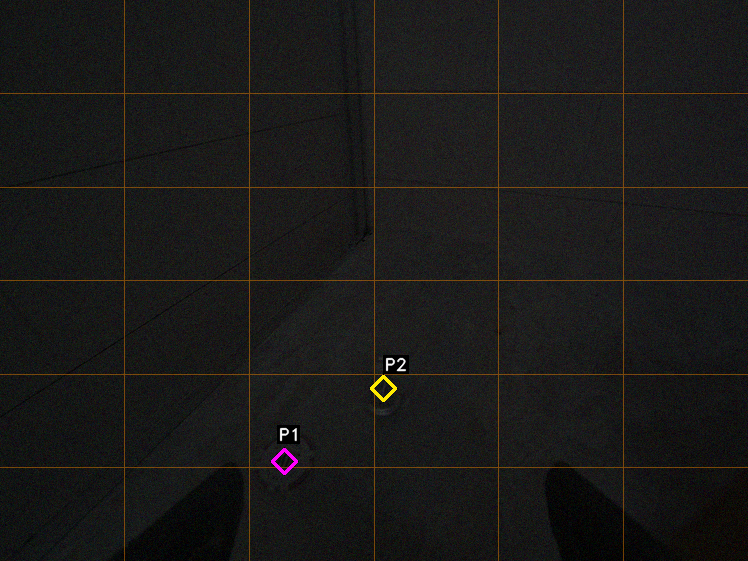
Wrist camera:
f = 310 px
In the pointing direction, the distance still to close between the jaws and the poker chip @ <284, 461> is 0.09 metres.
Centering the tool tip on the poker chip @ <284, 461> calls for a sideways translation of 0.08 metres to the left.
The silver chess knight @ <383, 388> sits 0.24 metres from the camera.
